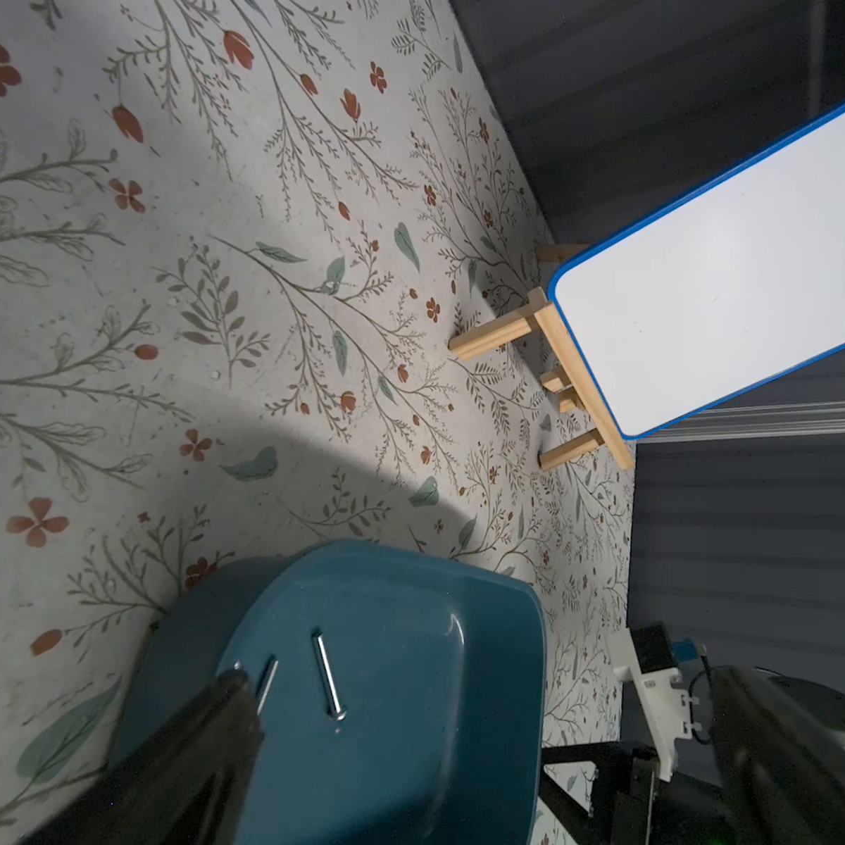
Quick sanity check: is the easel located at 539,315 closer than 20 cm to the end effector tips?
No.

